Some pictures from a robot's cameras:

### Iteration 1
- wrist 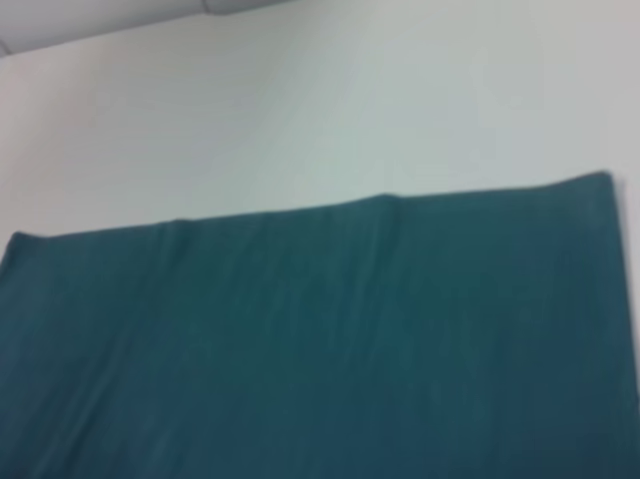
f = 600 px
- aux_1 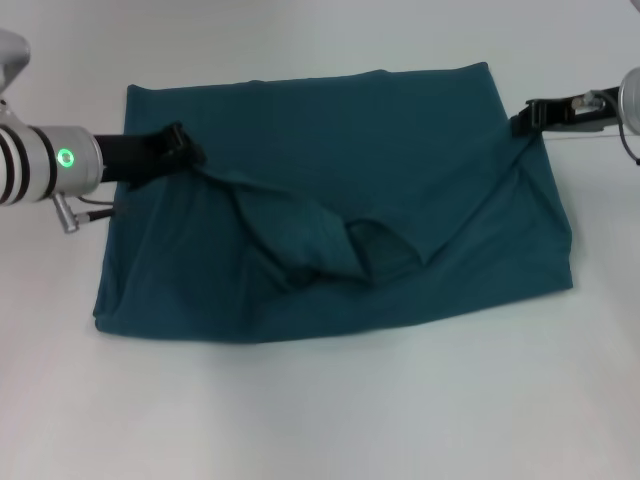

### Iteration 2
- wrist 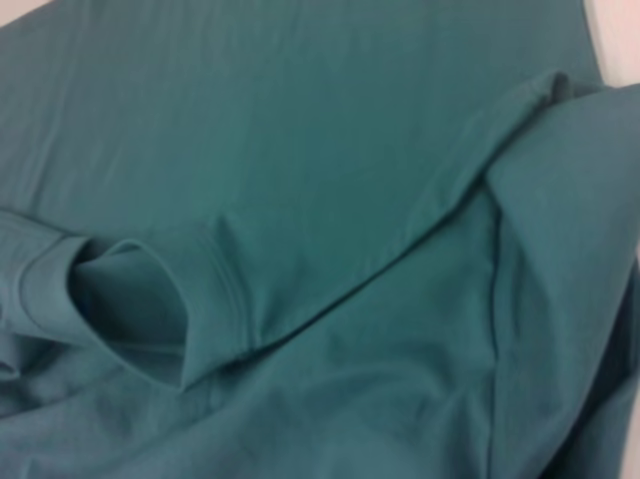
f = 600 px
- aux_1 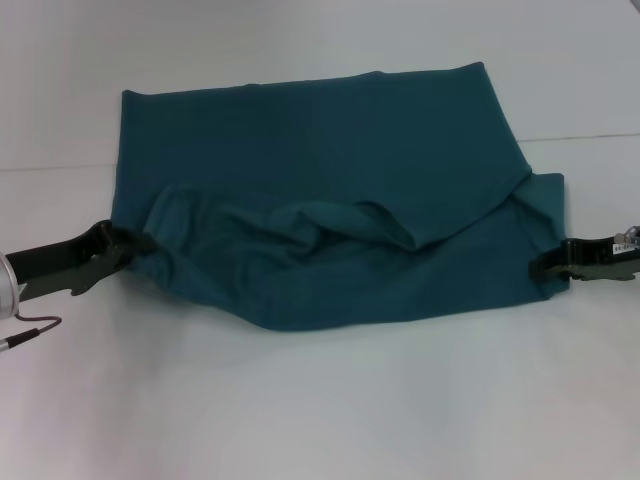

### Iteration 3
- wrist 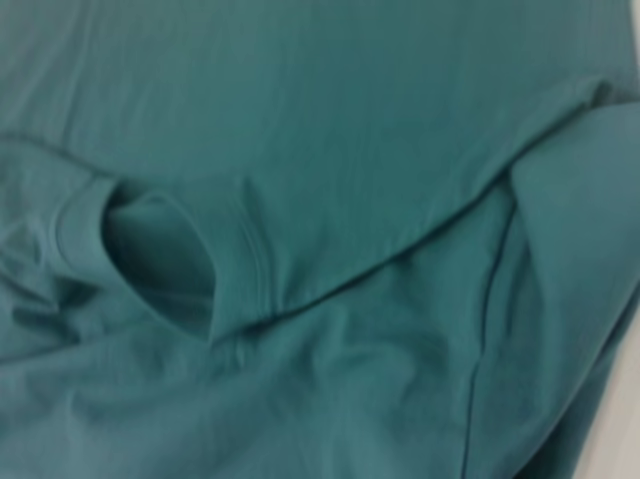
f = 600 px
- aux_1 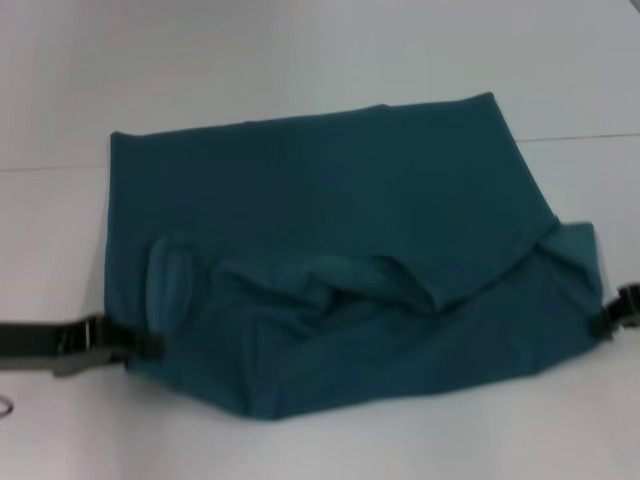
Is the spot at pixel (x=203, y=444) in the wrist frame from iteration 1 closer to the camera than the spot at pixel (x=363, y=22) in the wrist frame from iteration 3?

No

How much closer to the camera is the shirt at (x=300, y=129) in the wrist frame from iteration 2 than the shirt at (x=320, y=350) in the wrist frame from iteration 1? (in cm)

7.5

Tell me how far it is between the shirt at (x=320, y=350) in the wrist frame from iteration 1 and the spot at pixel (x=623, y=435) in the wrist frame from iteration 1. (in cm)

17.9

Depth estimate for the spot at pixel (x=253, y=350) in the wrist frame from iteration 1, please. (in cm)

41.3

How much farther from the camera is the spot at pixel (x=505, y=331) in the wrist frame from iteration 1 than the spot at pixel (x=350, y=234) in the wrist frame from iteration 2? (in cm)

8.6

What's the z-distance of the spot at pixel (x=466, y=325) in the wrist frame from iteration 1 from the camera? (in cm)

37.4

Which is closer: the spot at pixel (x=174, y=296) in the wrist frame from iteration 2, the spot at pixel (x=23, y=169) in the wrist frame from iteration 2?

spot at pixel (x=174, y=296) in the wrist frame from iteration 2

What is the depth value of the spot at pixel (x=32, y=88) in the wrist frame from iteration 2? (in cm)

47.5

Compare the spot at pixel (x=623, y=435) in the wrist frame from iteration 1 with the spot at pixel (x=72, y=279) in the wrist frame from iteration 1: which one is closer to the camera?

spot at pixel (x=623, y=435) in the wrist frame from iteration 1

